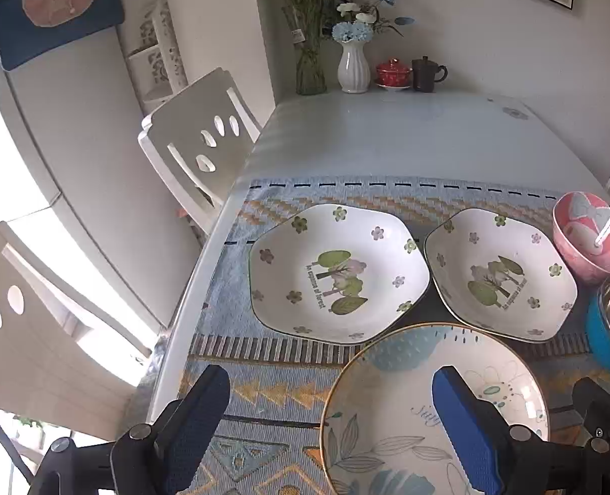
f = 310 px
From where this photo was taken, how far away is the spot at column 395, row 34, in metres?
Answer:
0.741
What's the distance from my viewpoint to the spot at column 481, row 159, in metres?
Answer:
0.506
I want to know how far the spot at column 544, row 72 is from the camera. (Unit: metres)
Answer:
0.681
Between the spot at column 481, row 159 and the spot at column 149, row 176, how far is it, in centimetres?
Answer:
110.5
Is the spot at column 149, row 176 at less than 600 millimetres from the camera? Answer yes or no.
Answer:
no
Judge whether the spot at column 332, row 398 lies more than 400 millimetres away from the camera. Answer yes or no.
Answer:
no
